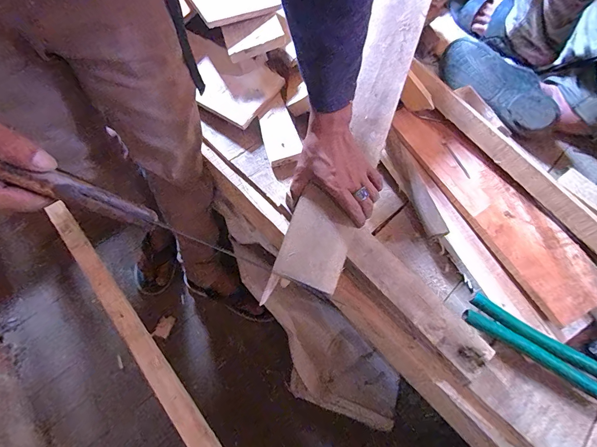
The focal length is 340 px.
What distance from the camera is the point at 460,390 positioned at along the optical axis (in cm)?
47.6

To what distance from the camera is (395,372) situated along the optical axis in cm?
86.7

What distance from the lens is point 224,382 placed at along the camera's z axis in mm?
861

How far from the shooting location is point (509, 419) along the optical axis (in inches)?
17.90

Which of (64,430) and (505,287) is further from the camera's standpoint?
(64,430)

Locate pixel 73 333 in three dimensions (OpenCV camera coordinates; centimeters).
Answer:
(-58.1, 28.3, 88.6)

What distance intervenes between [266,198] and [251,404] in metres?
0.536

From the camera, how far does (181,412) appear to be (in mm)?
501

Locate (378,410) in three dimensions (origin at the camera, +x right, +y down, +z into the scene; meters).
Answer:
(0.180, 0.426, 0.821)

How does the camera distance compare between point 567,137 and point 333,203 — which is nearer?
point 333,203

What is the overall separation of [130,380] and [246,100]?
0.728m

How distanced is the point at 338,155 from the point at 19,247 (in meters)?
0.966

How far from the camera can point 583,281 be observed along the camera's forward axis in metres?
0.508

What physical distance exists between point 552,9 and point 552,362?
0.632m

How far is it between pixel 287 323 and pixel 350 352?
17.3 cm

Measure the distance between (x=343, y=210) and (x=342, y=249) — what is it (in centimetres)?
5.4

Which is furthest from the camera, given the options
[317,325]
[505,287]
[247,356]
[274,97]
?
[247,356]

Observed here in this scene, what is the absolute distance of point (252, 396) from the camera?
84.9 centimetres

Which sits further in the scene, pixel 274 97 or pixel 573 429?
pixel 274 97

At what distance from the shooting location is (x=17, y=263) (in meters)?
0.917

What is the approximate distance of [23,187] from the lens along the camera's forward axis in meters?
0.270

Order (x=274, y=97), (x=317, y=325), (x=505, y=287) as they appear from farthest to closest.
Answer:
1. (x=317, y=325)
2. (x=274, y=97)
3. (x=505, y=287)

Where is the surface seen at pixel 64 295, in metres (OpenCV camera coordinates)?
(-0.634, 0.192, 0.924)
